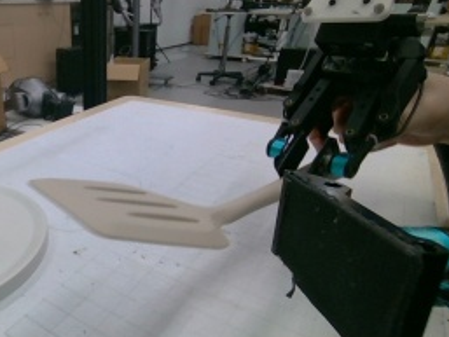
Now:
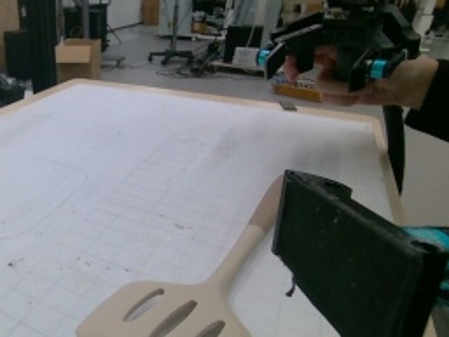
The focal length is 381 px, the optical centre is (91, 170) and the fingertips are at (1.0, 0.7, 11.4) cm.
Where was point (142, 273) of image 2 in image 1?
[191, 268]
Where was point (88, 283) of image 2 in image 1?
[143, 272]
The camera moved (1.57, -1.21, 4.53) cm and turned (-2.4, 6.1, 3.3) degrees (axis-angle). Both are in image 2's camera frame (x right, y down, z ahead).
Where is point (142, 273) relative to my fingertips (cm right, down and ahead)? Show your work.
In image 1: (191, 268)
Lens distortion: small
With the camera's turn undone = (191, 268) rotated by (2.4, -6.1, -3.3) degrees = (153, 245)
Disparity in y = 245 - 273 = -28 px
Pixels from centre = 245 - 170 = 75 px
Depth = (focal length × move down - pixels from centre × move ahead) / disparity = (381 × (-1.21) - 75 × 4.53) / (-28) = (-461.01 - 339.75) / (-28) = -800.76 / (-28) = 28.6 cm
Right of the camera = (x - centre x) × depth / focal length = (142 - 91) × 28.6 / 381 = 3.8 cm
Down from the camera = (y - centre y) × depth / focal length = (273 - 170) × 28.6 / 381 = 7.7 cm
Offset = (right, down, depth) - fingertips = (3.8, 7.7, 28.6) - (1.0, 0.7, 11.4) = (2.8, 7.0, 17.2) cm
Would the fingertips close on that exact spot? no
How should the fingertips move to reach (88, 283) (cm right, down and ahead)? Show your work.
In image 1: (143, 272)
Lens distortion: small
With the camera's turn undone = (143, 272) rotated by (2.4, -6.1, -3.3) degrees = (107, 252)
Disparity in y = 252 - 283 = -31 px
Pixels from centre = 252 - 170 = 82 px
Depth = (focal length × move down - pixels from centre × move ahead) / disparity = (381 × (-1.21) - 82 × 4.53) / (-31) = (-461.01 - 371.46) / (-31) = -832.47 / (-31) = 26.9 cm
Right of the camera = (x - centre x) × depth / focal length = (88 - 91) × 26.9 / 381 = -0.2 cm
Down from the camera = (y - centre y) × depth / focal length = (283 - 170) × 26.9 / 381 = 8.0 cm
Offset = (right, down, depth) - fingertips = (-0.2, 8.0, 26.9) - (1.0, 0.7, 11.4) = (-1.2, 7.3, 15.5) cm
Would the fingertips close on that exact spot? no
